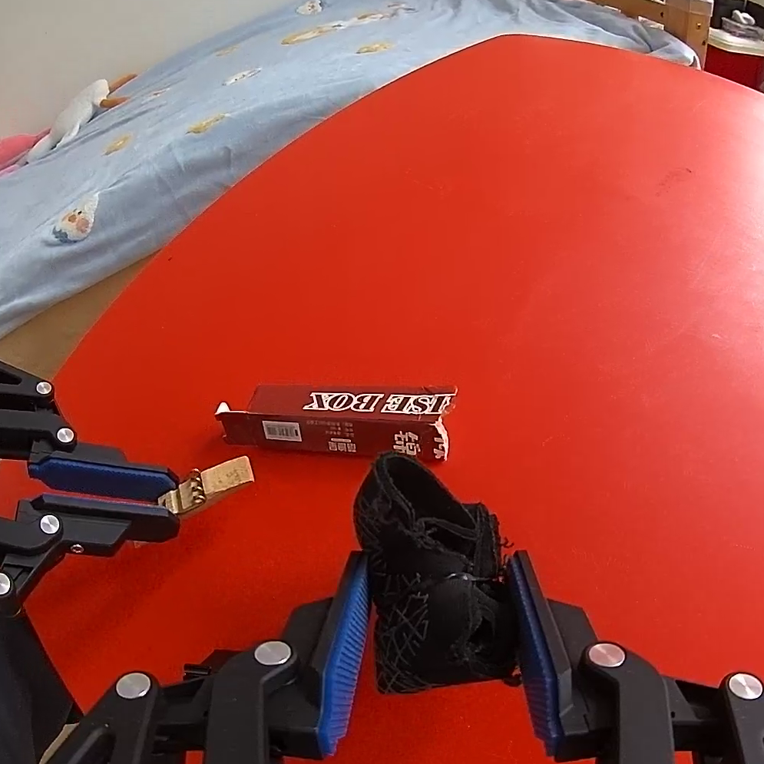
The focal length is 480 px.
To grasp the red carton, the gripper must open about 2 centimeters.
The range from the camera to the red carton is 17 centimeters.
